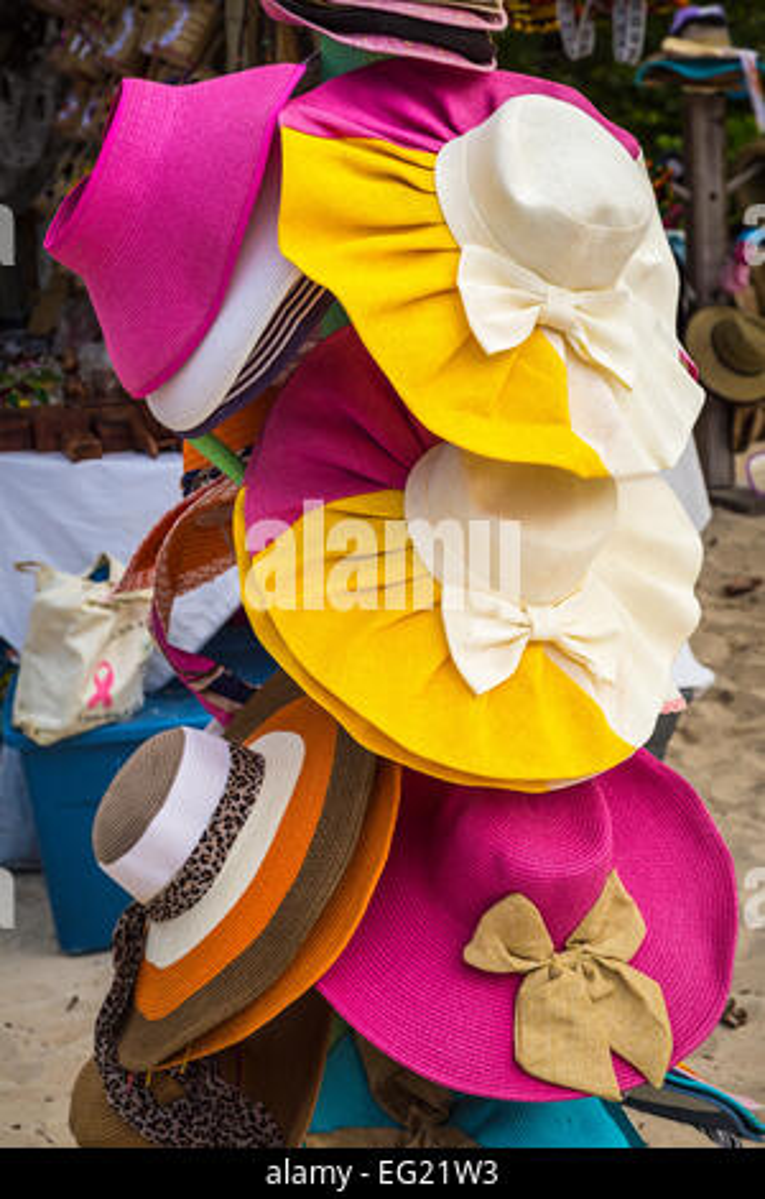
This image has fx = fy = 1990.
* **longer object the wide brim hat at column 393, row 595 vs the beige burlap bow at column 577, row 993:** The wide brim hat.
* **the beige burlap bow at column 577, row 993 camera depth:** 5.9 feet.
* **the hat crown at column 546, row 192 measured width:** 0.6 feet.
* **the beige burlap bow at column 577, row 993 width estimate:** 0.5 feet.
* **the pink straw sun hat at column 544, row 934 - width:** 1.3 feet.
